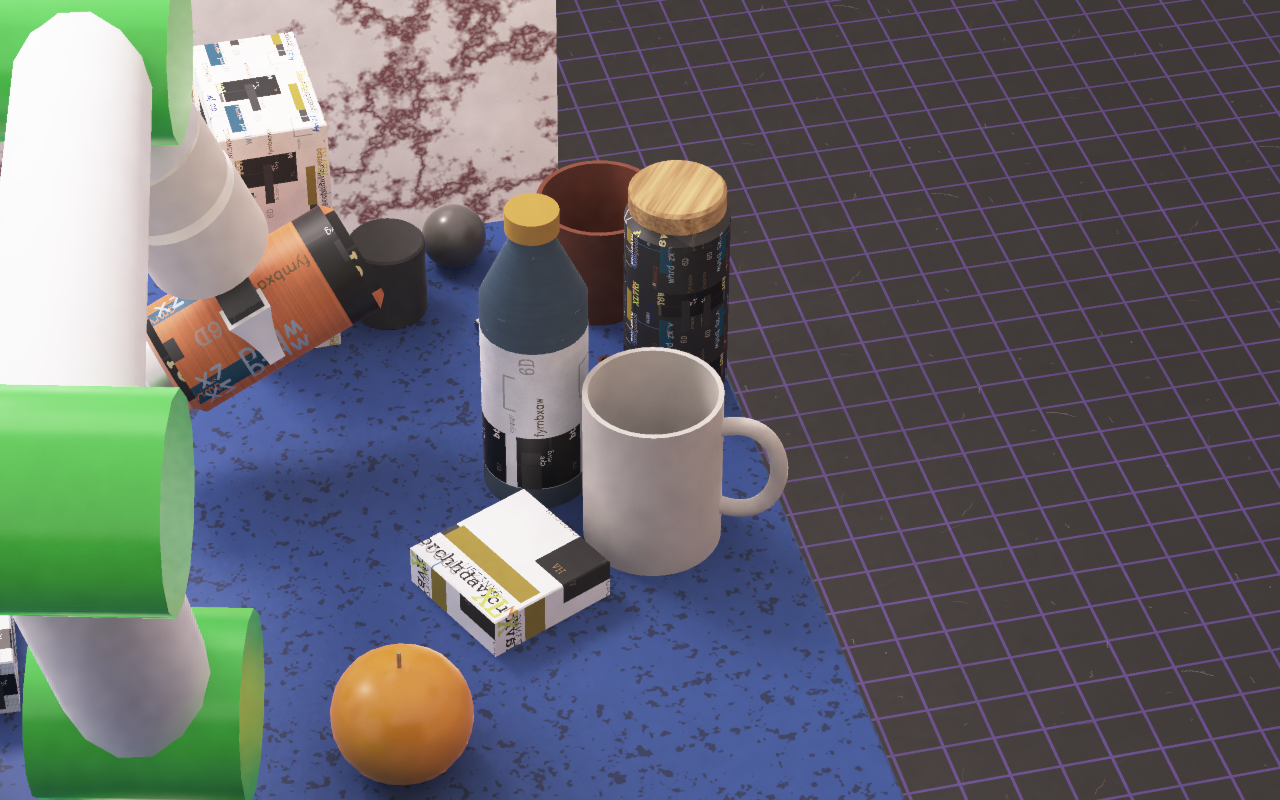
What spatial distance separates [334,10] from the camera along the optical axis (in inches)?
94.90

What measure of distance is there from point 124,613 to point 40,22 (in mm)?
452

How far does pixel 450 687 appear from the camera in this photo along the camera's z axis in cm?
174.2

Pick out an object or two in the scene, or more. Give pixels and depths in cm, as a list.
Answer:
- cylinder (395, 270): 203.0 cm
- ball (453, 235): 207.9 cm

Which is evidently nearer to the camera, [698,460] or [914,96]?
[698,460]

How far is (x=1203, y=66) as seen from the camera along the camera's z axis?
11.052 feet

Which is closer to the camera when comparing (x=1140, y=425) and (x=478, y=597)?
(x=478, y=597)

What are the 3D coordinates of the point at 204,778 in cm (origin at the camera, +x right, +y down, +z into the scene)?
(-19.6, 17.0, 153.6)

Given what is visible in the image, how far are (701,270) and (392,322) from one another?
0.718ft

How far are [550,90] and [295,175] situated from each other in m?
0.562

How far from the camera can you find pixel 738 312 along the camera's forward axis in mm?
3066

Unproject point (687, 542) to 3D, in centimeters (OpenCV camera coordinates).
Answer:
(2.6, 7.9, 188.4)

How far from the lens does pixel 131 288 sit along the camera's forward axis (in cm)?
145.0

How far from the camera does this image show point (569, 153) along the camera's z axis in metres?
3.251

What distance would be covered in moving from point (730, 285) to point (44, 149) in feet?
5.246

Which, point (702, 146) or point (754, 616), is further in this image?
point (702, 146)

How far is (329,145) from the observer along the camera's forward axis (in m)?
2.482

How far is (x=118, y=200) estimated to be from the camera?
4.948 ft
